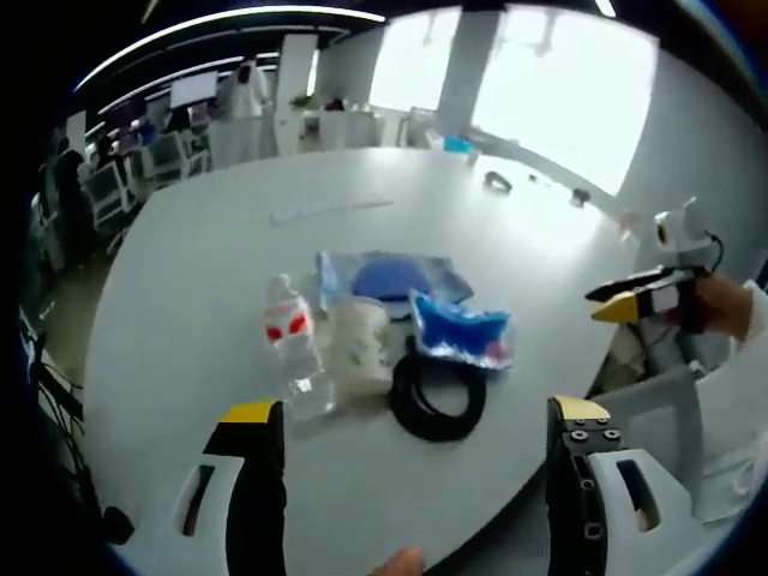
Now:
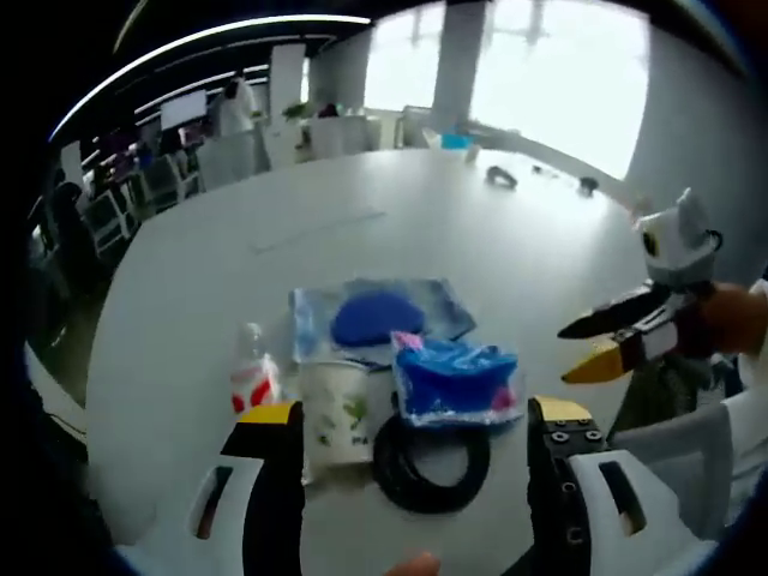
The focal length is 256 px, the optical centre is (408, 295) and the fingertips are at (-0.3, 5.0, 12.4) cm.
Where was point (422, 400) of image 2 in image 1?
[434, 339]
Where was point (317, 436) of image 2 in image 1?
[350, 356]
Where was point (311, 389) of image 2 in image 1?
[346, 315]
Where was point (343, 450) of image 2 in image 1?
[372, 369]
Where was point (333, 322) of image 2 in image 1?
[352, 283]
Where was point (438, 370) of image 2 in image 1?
[448, 317]
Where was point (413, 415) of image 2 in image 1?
[428, 348]
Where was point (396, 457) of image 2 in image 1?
[409, 389]
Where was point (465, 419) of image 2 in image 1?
[466, 360]
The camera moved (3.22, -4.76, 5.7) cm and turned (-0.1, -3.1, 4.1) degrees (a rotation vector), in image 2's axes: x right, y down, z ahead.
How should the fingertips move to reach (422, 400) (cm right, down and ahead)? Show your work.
Same point in image 1: (434, 339)
Lens distortion: too large to triangulate
Depth by eye ~ 20.4 cm
Right of the camera ~ 1.1 cm
Down from the camera ~ 9.0 cm
Offset = (right, down, depth) - fingertips = (1.1, 9.0, 20.4) - (-0.3, 5.0, 12.4) = (1.4, 4.0, 8.0) cm
Between the fingers? no
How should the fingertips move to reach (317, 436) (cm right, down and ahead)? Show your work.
Same point in image 1: (350, 356)
Lens distortion: too large to triangulate
Depth by eye ~ 16.0 cm
Right of the camera ~ -6.8 cm
Down from the camera ~ 10.5 cm
Offset = (right, down, depth) - fingertips = (-6.8, 10.5, 16.0) - (-0.3, 5.0, 12.4) = (-6.5, 5.5, 3.6) cm
Between the fingers? no
